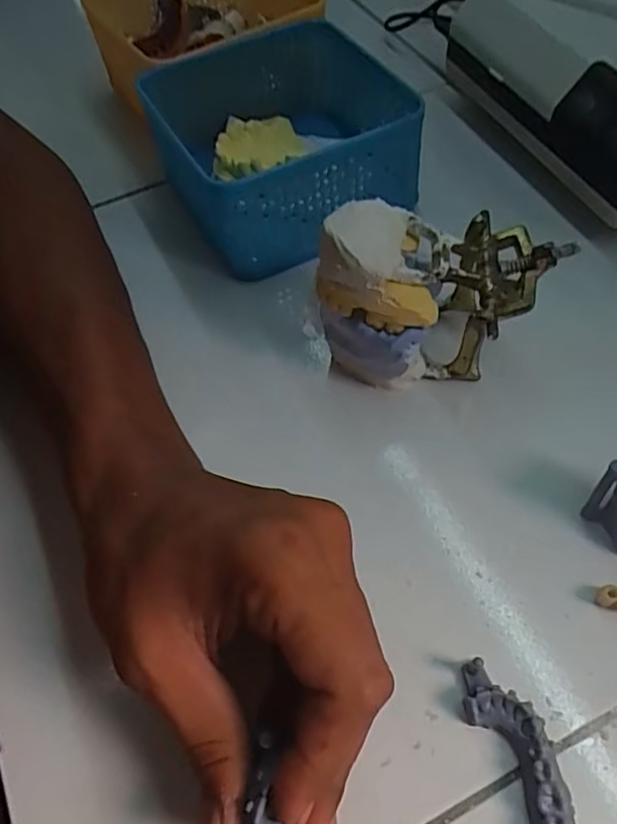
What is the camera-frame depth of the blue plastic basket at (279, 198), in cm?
36.1
